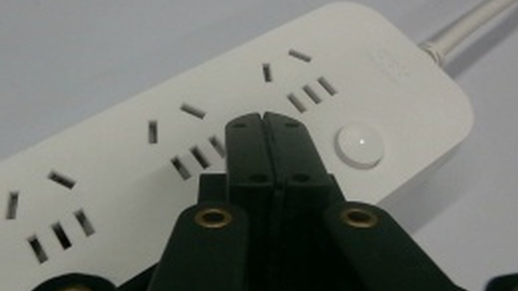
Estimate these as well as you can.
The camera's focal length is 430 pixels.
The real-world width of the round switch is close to 1.4 centimeters.
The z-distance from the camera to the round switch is 13.1 centimeters.
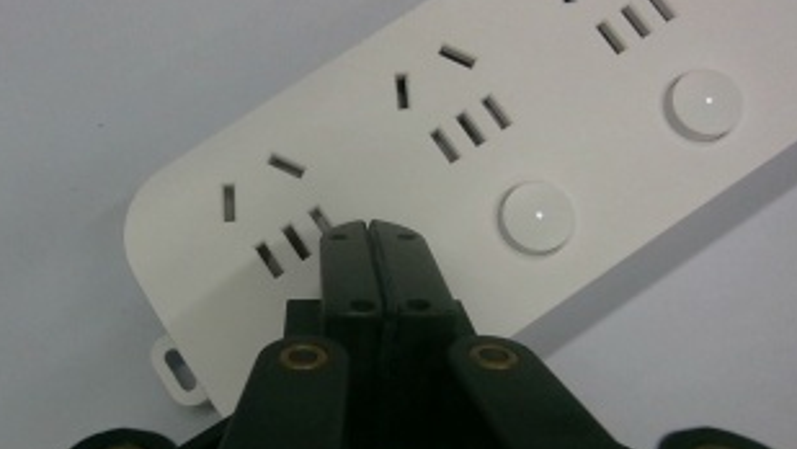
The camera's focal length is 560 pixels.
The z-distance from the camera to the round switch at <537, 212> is 11.1 centimeters.
